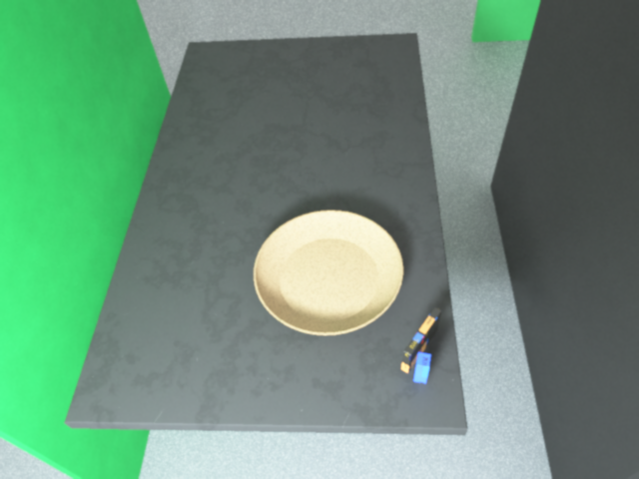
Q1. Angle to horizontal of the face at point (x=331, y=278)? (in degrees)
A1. 0

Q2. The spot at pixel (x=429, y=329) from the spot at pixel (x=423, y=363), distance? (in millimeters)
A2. 59

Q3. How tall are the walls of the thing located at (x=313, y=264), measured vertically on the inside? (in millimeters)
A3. 32

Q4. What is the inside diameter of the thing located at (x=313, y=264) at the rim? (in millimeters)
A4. 253

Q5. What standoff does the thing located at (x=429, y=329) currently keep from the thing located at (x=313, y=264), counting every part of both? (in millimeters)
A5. 67

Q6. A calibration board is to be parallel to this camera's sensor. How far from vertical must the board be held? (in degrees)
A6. 52

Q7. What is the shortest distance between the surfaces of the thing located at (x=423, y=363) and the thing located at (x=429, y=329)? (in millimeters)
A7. 5

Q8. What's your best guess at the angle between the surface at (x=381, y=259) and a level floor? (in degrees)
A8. 30

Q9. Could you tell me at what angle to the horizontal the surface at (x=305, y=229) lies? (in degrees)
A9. 36

